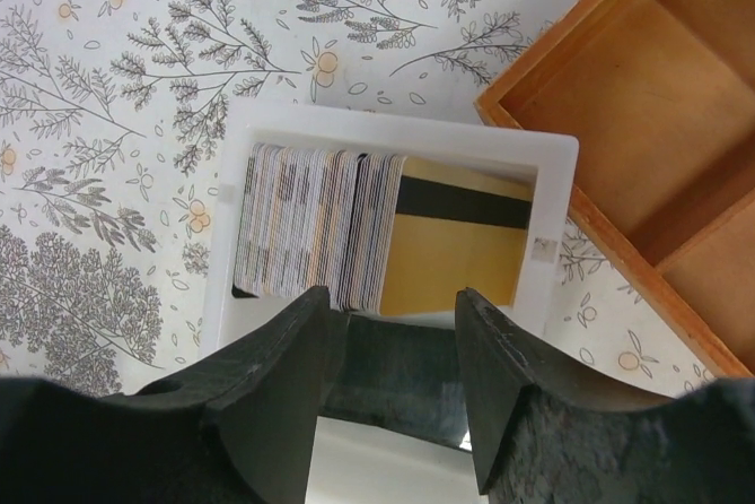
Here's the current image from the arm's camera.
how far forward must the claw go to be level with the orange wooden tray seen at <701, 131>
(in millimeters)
81 millimeters.

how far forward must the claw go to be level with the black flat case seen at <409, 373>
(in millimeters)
19 millimeters.

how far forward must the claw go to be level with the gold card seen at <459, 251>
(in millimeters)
20 millimeters.

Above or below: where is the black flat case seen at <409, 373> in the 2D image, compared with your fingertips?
Below.

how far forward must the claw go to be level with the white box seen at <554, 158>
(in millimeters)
29 millimeters.

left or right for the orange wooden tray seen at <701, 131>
Right.

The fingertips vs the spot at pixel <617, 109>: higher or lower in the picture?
Lower.

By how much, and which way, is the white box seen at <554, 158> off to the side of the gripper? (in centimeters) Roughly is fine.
Right by 5 centimeters.

